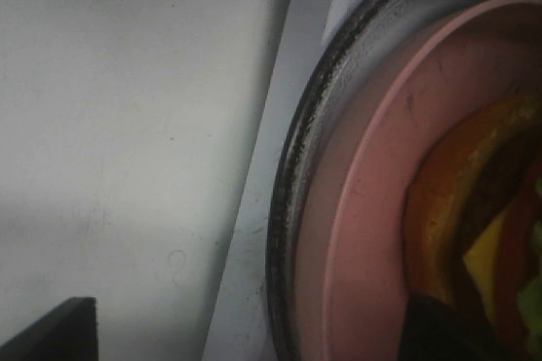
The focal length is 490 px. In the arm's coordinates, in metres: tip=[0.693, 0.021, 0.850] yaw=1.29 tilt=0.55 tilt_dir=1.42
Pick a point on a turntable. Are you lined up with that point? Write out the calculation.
Turntable: pixel (284, 255)
Where the gripper would land: (123, 224)
Error right in the image ~ 0.035 m
Error up in the image ~ 0.001 m
Image right, in the arm's axes = (cos(yaw), sin(yaw)) = (cos(1.29), sin(1.29)) = (0.277, 0.961)
Image up, in the arm's axes = (-sin(yaw), cos(yaw)) = (-0.961, 0.277)
Move = error right * image right + error up * image up = 0.035 * (0.277, 0.961) + 0.001 * (-0.961, 0.277) = (0.009, 0.034) m
Target = tip + move = (0.693, 0.021) + (0.009, 0.034) = (0.702, 0.055) m
Distance to move = sqrt(0.009**2 + 0.034**2) = 0.035 m
Lined up (within 0.02 m)? 0.035 >= 0.02, so no
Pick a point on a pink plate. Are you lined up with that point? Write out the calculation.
Pink plate: pixel (347, 284)
Where the gripper would land: (123, 224)
Error right in the image ~ 0.065 m
Error up in the image ~ -0.018 m
Image right, in the arm's axes = (cos(yaw), sin(yaw)) = (cos(1.29), sin(1.29)) = (0.277, 0.961)
Image up, in the arm's axes = (-sin(yaw), cos(yaw)) = (-0.961, 0.277)
Move = error right * image right + error up * image up = 0.065 * (0.277, 0.961) + (-0.018) * (-0.961, 0.277) = (0.035, 0.057) m
Target = tip + move = (0.693, 0.021) + (0.035, 0.057) = (0.728, 0.078) m
Distance to move = sqrt(0.035**2 + 0.057**2) = 0.067 m
Lined up (within 0.02 m)? 0.067 >= 0.02, so no
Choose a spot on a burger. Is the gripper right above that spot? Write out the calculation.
Burger: pixel (493, 244)
Where the gripper would land: (123, 224)
Error right in the image ~ 0.091 m
Error up in the image ~ 0.007 m, after correcting for the viewing angle (in raw pixels, the point is below the landing spot)
Image right, in the arm's axes = (cos(yaw), sin(yaw)) = (cos(1.29), sin(1.29)) = (0.277, 0.961)
Image up, in the arm's axes = (-sin(yaw), cos(yaw)) = (-0.961, 0.277)
Move = error right * image right + error up * image up = 0.091 * (0.277, 0.961) + 0.007 * (-0.961, 0.277) = (0.018, 0.089) m
Target = tip + move = (0.693, 0.021) + (0.018, 0.089) = (0.711, 0.110) m
Distance to move = sqrt(0.018**2 + 0.089**2) = 0.091 m
Lined up (within 0.02 m)? 0.091 >= 0.02, so no
